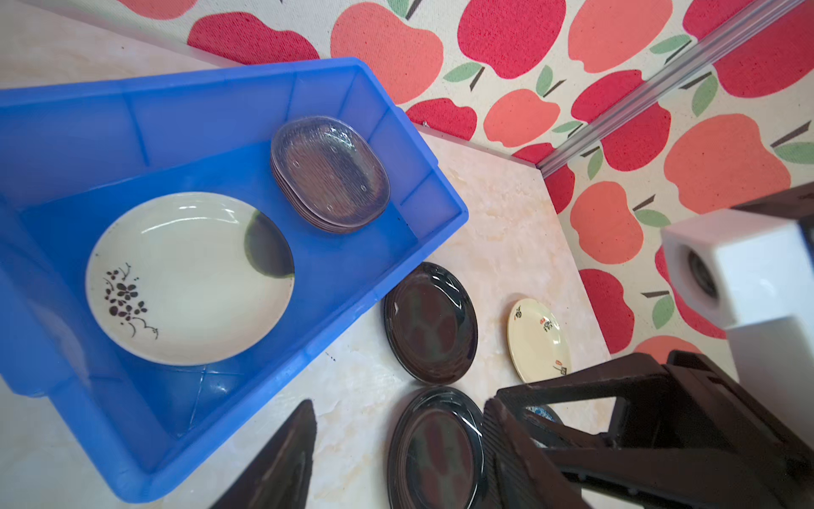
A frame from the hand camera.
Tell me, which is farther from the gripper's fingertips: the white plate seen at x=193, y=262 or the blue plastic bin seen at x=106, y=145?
the blue plastic bin

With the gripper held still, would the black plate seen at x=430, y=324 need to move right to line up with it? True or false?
false

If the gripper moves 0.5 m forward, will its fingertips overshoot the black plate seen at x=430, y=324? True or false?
true

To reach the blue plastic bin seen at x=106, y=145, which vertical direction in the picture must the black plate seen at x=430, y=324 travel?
up

